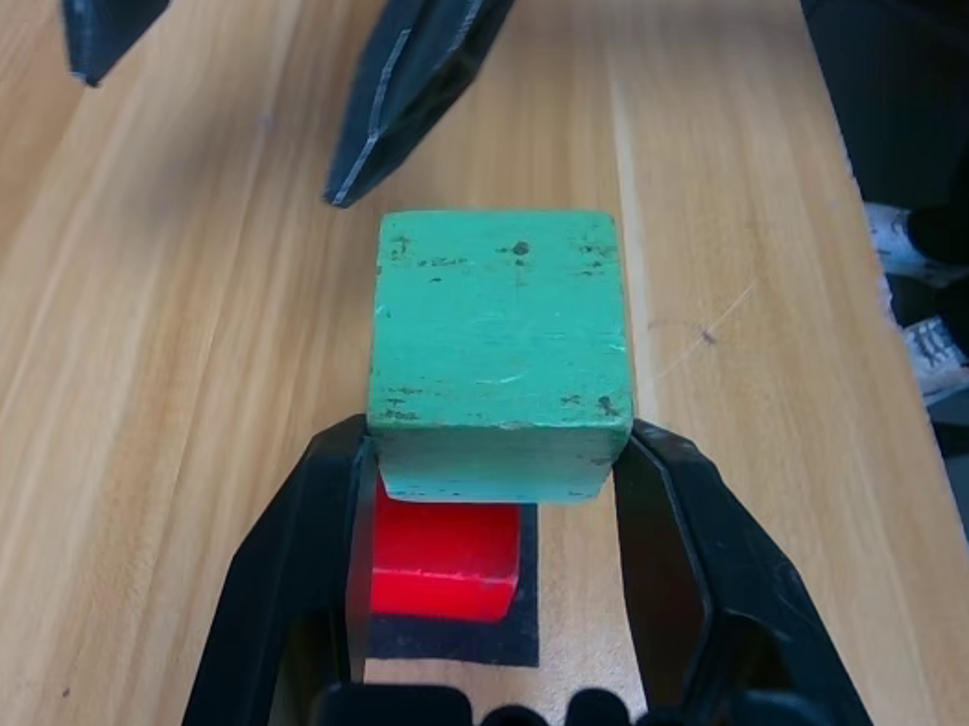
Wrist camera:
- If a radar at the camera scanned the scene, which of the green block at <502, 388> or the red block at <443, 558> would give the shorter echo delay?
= the green block
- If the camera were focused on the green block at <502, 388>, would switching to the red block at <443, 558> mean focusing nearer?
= no
